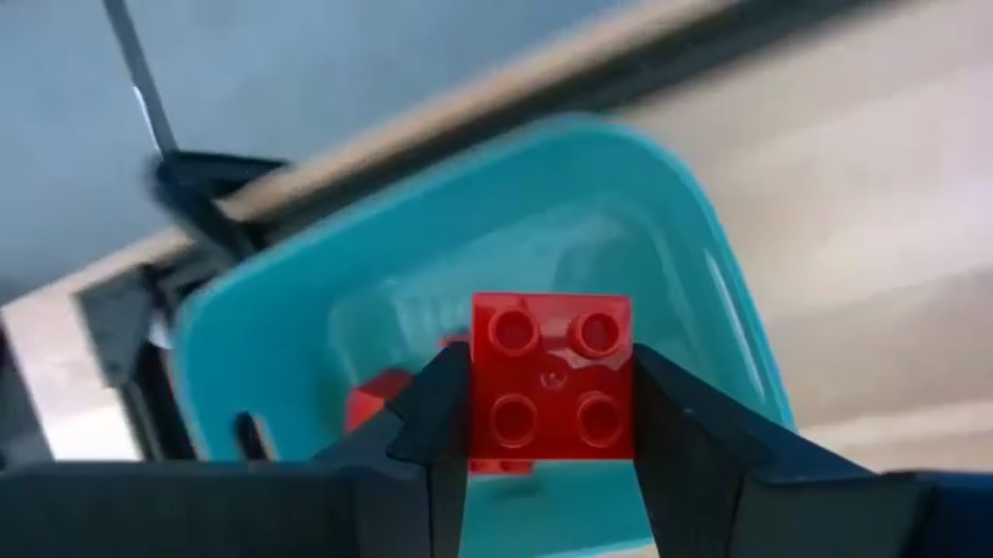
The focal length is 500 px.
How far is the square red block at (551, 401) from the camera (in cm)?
8.9
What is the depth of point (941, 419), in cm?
19.4
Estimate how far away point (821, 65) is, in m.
0.195
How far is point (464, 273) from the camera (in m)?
0.246
